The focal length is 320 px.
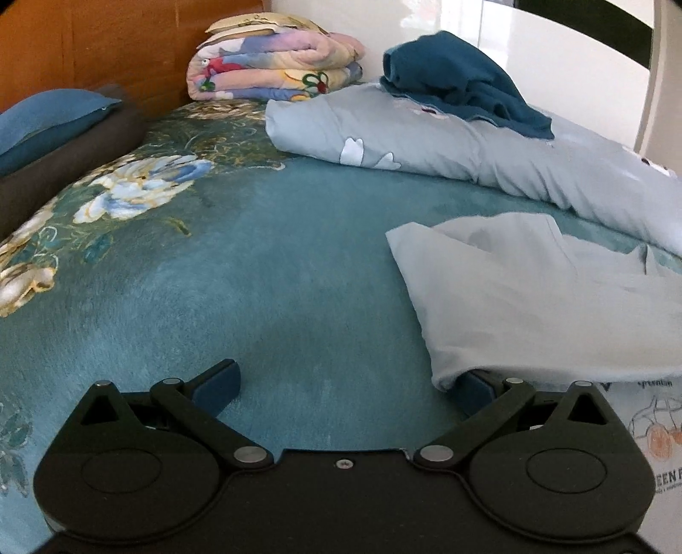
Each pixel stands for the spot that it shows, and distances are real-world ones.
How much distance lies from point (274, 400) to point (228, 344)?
1.65 inches

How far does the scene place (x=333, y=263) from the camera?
213mm

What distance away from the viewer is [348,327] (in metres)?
0.170

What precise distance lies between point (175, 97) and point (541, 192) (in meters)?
0.916

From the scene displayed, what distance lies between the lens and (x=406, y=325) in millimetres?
173

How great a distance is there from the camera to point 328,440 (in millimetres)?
120

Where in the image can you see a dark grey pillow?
(63, 170)

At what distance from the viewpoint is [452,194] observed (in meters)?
0.310

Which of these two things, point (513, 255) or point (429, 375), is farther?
point (513, 255)

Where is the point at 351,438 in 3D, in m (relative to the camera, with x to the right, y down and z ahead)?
(0.002, 0.064, 0.121)

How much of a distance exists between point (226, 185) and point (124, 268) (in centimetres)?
15.1

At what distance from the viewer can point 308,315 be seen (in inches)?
6.89

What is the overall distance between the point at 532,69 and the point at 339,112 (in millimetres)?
1452

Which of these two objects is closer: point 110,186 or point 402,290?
point 402,290

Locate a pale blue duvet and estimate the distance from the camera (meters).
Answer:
(469, 145), 0.313 meters

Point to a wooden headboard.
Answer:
(127, 43)

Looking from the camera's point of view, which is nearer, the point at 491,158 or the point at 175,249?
the point at 175,249

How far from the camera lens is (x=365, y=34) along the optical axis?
3.919 feet

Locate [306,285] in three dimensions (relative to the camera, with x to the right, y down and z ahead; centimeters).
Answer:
(-2.4, 0.1, 19.5)

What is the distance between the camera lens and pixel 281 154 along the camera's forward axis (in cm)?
38.2
